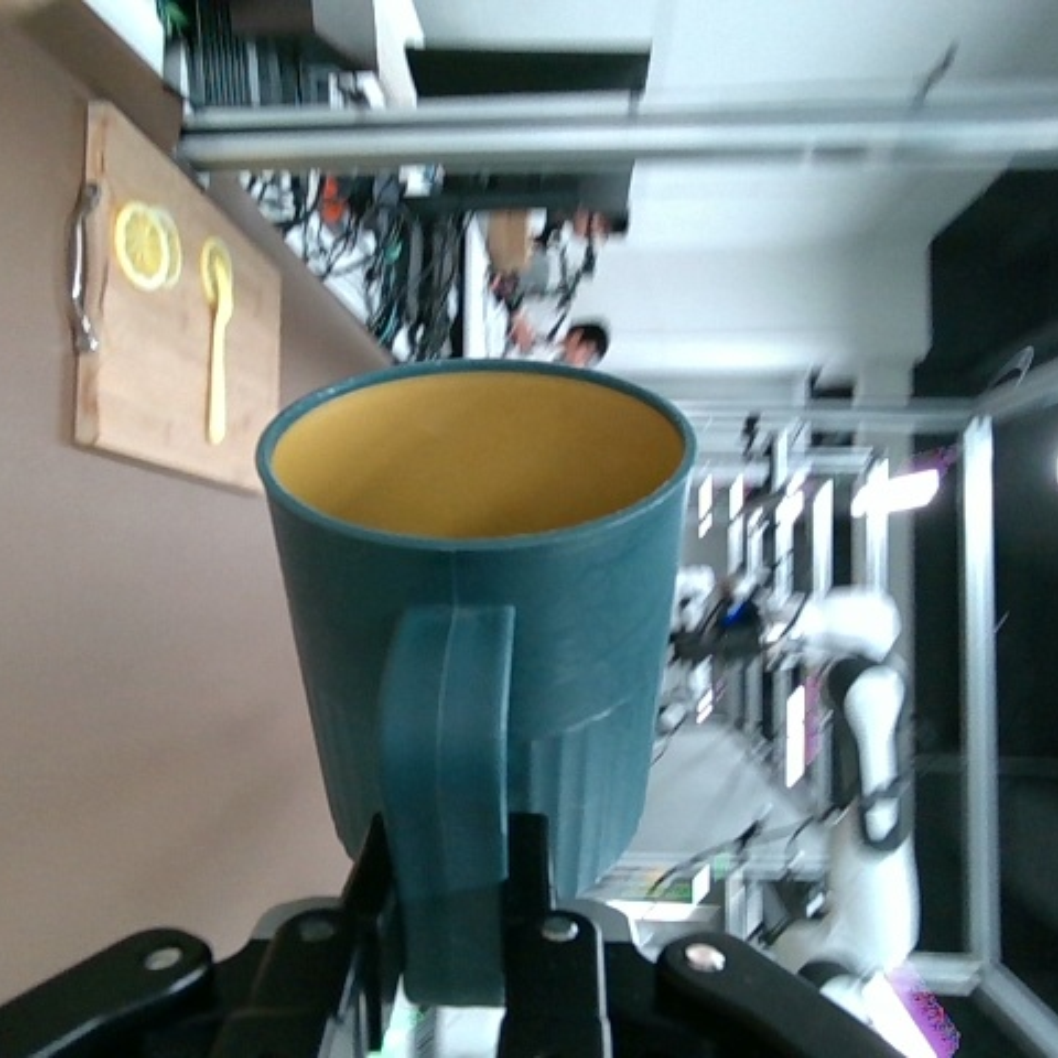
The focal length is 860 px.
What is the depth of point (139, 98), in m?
0.639
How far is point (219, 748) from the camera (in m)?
0.803
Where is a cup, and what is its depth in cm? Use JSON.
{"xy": [477, 516], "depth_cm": 19.2}
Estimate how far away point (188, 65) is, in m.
0.721
